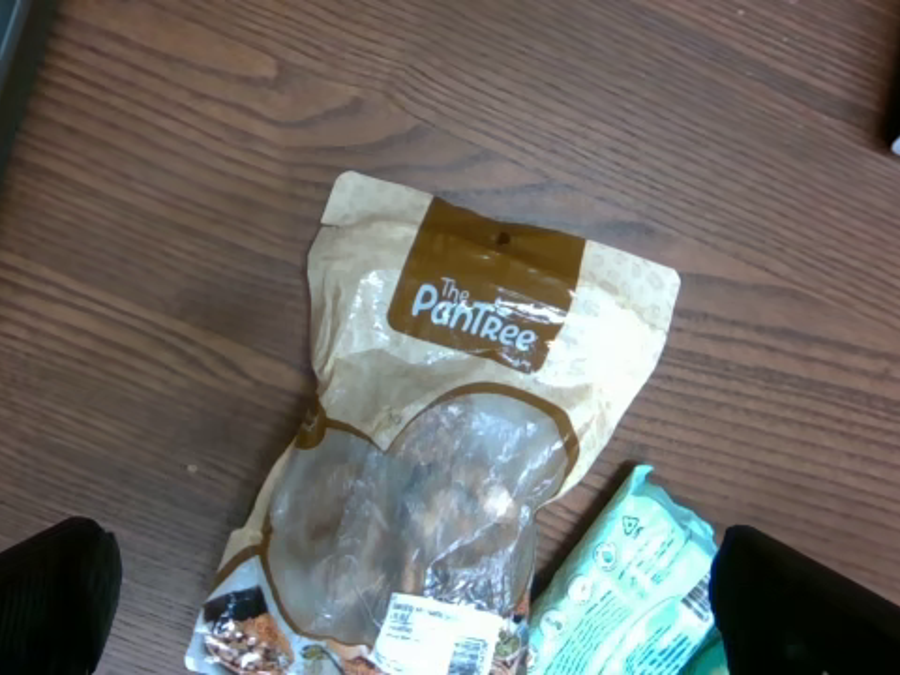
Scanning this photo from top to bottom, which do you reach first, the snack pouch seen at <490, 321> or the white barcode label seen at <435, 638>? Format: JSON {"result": "the snack pouch"}
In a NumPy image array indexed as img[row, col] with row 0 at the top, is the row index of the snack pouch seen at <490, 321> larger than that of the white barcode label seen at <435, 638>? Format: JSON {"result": "no"}
